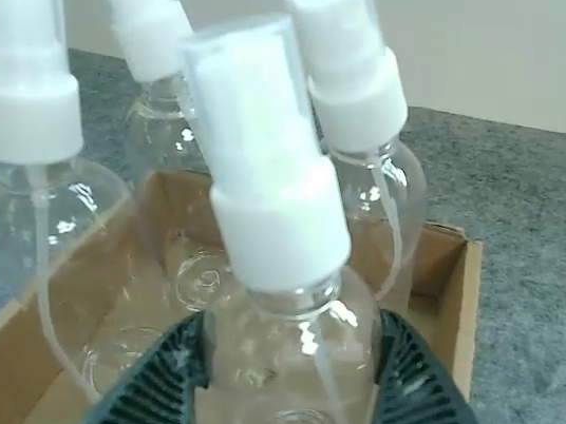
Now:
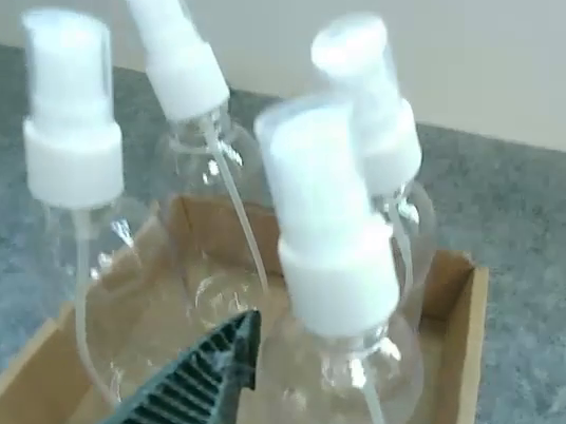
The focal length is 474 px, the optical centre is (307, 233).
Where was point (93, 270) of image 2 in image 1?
[53, 238]
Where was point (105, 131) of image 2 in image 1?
[56, 79]
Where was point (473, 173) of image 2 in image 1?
[466, 153]
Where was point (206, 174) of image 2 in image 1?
[180, 143]
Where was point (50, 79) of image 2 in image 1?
out of view
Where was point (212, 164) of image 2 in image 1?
[187, 133]
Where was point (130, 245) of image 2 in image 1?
[94, 211]
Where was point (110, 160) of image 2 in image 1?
[64, 111]
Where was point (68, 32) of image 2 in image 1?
out of view
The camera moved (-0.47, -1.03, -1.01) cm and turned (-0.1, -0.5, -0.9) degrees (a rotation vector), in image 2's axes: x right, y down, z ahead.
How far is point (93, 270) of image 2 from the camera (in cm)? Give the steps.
Match in image 1: (53, 238)
Lens distortion: small
With the camera's turn undone = (53, 238) rotated by (0.1, 0.5, 0.9) degrees = (58, 233)
Shift in y = 233 − 270 = -37 px
Pixels from centre = 233 − 233 = 0 px
Depth = (focal length × move down − pixels from centre × move ahead) ÷ shift = (474 × (-1.03) − 0 × (-1.01)) ÷ (-37) = (-488.22 − 0) ÷ (-37) = -488.22 ÷ (-37) = 13.2 cm
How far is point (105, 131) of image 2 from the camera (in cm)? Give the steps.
Match in image 1: (56, 79)
Lens distortion: small
With the camera's turn undone = (56, 79) rotated by (0.1, 0.5, 0.9) degrees = (64, 75)
Shift in y = 75 − 131 = -56 px
Pixels from centre = 75 − 233 = -158 px
Depth = (focal length × move down − pixels from centre × move ahead) ÷ shift = (474 × (-1.03) − (-158) × (-1.01)) ÷ (-56) = (-488.22 − 159.58) ÷ (-56) = -647.8 ÷ (-56) = 11.6 cm
